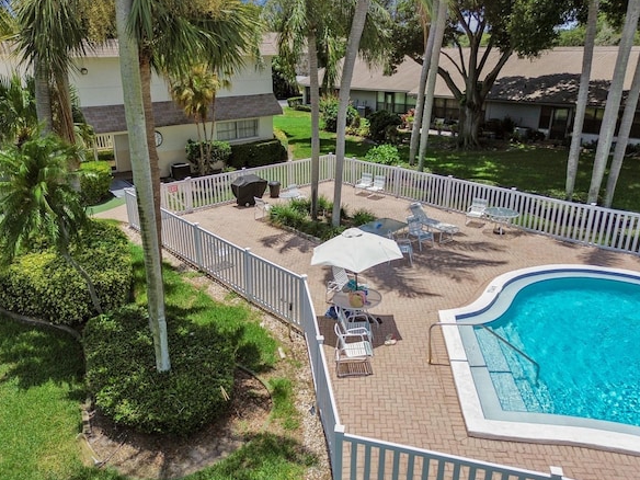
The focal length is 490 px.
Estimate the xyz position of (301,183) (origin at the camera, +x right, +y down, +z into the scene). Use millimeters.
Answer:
(-779, -2418, 20775)

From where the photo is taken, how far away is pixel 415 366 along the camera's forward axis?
8.99 metres

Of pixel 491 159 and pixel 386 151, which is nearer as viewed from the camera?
pixel 386 151

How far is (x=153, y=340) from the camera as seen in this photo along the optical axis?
8074 mm

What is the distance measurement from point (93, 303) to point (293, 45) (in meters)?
9.28

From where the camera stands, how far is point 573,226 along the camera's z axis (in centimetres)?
1474

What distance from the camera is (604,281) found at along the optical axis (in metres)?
12.7

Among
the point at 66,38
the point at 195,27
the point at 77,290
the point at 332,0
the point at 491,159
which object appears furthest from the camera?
the point at 491,159

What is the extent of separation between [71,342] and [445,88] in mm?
32428

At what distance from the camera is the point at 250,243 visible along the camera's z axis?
48.4ft

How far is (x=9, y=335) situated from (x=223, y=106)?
16501 millimetres

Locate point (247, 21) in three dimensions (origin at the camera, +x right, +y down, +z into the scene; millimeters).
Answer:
(-1083, -3246, 7144)

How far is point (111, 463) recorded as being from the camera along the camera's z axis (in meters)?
6.94

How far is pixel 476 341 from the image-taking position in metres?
9.97

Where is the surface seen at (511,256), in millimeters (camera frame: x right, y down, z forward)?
(5377, 474, 13853)

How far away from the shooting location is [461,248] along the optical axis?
1451cm

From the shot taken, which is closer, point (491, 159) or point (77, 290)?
point (77, 290)

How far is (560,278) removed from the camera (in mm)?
12742

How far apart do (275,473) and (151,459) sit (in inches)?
73.4

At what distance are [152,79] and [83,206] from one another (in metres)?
14.3

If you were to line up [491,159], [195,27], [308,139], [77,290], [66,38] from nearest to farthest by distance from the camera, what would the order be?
[195,27]
[66,38]
[77,290]
[491,159]
[308,139]

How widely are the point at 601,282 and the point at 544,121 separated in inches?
919

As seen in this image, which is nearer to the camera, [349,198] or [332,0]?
[332,0]
